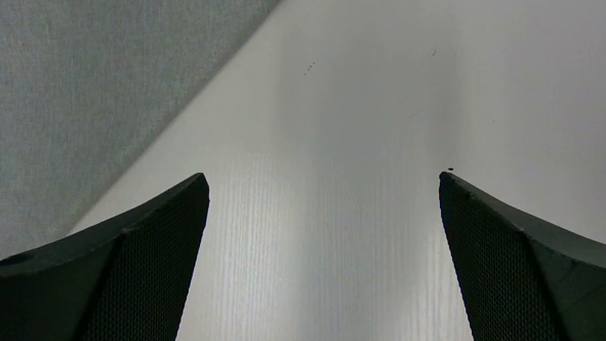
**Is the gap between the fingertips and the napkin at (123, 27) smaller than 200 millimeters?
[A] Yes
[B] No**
B

